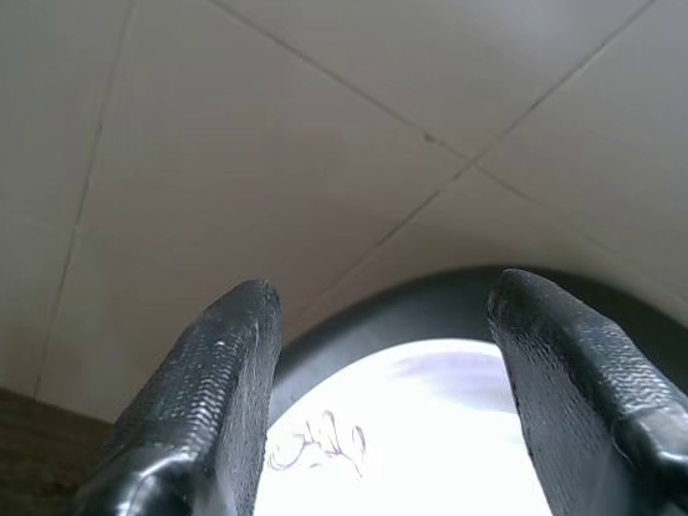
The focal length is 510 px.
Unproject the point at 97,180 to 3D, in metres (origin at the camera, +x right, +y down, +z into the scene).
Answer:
(-0.185, -0.058, 0.377)

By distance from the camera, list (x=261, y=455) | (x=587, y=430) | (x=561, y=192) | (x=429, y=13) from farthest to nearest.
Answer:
(x=561, y=192)
(x=429, y=13)
(x=261, y=455)
(x=587, y=430)

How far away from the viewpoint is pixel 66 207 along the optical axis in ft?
1.33

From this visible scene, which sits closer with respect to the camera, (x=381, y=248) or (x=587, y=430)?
(x=587, y=430)

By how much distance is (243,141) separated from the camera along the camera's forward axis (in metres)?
0.33

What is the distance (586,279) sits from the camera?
1.218 feet

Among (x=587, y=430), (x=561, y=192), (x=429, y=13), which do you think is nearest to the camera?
(x=587, y=430)

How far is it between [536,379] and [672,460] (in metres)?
0.03

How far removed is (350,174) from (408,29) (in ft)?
0.34

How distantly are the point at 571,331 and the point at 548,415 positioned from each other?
16 millimetres

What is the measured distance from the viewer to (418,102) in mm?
289

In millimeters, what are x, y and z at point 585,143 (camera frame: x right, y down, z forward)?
(140, -67, 293)

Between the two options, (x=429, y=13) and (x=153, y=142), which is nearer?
(x=429, y=13)

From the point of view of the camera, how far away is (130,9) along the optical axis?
0.864 ft

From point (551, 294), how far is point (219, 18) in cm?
24.2

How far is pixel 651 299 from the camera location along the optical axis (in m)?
0.39

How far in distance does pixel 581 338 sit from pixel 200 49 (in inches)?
10.57

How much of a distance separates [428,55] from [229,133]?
13.3cm

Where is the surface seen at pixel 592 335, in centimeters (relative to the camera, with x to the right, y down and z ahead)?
(3.5, 1.1, 7.0)

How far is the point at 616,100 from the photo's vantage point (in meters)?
0.27

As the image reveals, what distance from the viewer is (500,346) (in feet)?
0.33

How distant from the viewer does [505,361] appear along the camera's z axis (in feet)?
0.32
